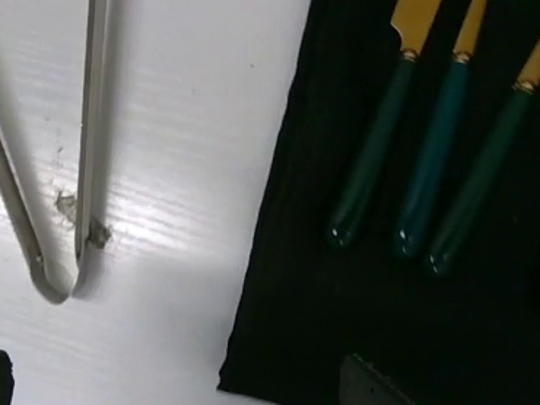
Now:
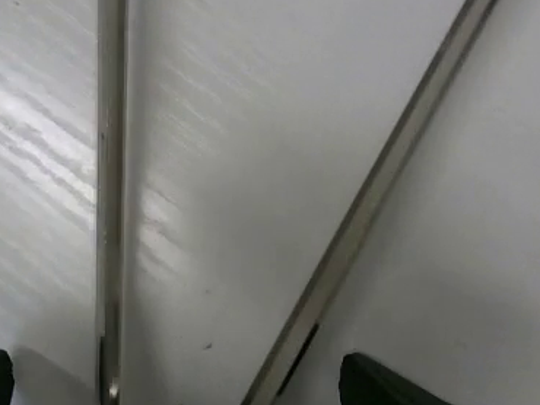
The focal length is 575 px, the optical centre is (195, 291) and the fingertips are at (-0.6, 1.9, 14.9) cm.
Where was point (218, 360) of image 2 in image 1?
[68, 155]
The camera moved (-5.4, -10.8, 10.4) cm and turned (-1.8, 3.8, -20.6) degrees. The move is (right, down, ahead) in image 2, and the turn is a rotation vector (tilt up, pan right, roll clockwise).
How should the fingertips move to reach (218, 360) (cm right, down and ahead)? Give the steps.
Match in image 1: (68, 155)
Lens distortion: small
Without the rotation = (68, 155) rotated by (1.8, -3.8, 20.6) degrees = (88, 90)
Shift in y = 90 − 360 = -270 px
Pixels from centre = 90 − 291 = -201 px
Depth = (focal length × move down − pixels from centre × move ahead) ÷ shift = (575 × (-10.8) − (-201) × 10.4) ÷ (-270) = (-6210 − (-2090.4)) ÷ (-270) = -4119.6 ÷ (-270) = 15.3 cm
Right of the camera = (x − centre x) × depth ÷ focal length = (218 − 195) × 15.3 ÷ 575 = 0.6 cm
Down from the camera = (y − centre y) × depth ÷ focal length = (360 − 291) × 15.3 ÷ 575 = 1.8 cm
Offset = (right, down, depth) − fingertips = (0.6, 1.8, 15.3) − (-0.6, 1.9, 14.9) = (1.2, -0.1, 0.4) cm
Between the fingers? yes
